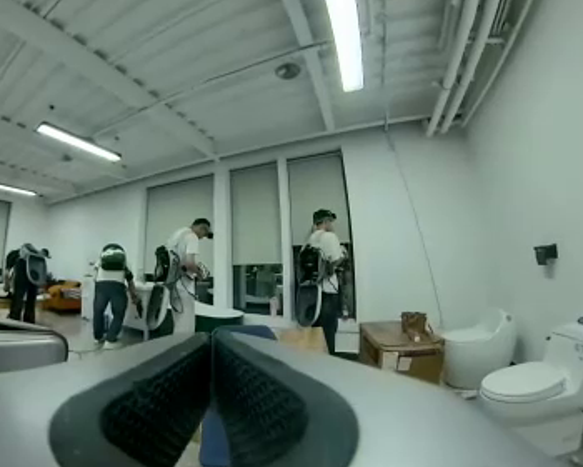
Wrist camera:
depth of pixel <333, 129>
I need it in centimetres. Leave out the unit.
310.9
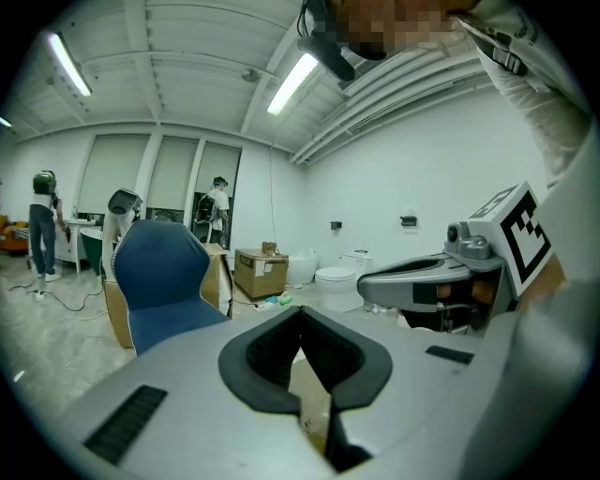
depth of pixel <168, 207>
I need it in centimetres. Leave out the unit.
202.6
